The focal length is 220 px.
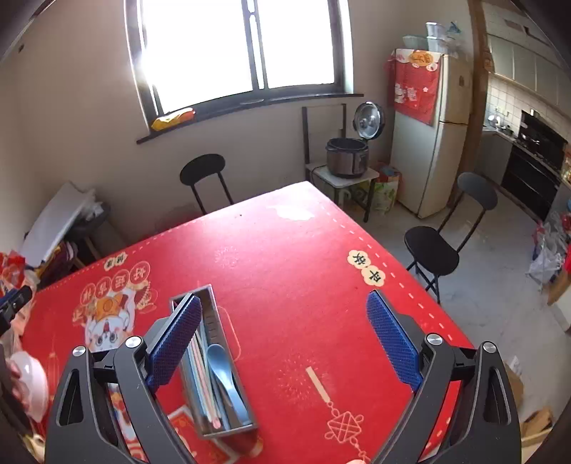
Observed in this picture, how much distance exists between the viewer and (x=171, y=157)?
1112mm

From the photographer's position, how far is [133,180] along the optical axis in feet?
3.516

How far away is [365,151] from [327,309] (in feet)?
3.699

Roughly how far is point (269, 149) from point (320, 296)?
1.176 metres

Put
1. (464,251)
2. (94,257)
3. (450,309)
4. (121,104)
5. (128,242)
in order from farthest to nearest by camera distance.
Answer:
(464,251) → (128,242) → (450,309) → (94,257) → (121,104)

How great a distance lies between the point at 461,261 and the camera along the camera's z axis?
127.4 cm

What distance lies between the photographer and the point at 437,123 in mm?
1086

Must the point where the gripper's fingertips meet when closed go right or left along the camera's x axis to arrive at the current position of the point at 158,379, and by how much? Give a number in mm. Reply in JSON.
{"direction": "left", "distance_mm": 49}

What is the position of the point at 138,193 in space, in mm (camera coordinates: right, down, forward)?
(-870, -269, 1125)

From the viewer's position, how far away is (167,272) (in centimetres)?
51.0

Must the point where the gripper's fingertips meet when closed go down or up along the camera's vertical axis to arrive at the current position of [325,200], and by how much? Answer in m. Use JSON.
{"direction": "up", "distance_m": 0.148}

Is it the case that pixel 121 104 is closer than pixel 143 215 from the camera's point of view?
Yes

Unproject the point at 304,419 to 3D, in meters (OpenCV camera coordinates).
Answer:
(0.036, 0.283, 0.254)

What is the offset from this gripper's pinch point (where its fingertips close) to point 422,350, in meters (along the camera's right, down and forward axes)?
(0.055, 0.008, -0.063)

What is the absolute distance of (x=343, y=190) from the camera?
1.379 meters

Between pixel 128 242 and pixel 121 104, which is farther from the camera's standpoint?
pixel 128 242

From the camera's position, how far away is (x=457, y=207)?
1719 mm

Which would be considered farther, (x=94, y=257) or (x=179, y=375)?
(x=94, y=257)

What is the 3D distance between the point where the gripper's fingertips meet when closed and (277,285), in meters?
0.335

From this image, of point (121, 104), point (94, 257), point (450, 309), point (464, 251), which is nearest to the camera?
point (121, 104)

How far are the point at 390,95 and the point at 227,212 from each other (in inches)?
64.58

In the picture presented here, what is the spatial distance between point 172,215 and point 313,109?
116.7cm

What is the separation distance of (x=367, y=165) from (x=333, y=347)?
1.242 meters

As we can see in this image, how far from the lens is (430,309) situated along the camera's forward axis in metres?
0.360

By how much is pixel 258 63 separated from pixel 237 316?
1.420 metres

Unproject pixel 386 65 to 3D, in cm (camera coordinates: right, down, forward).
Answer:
(80.6, -131.3, 115.7)

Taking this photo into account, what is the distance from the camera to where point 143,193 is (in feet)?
3.763
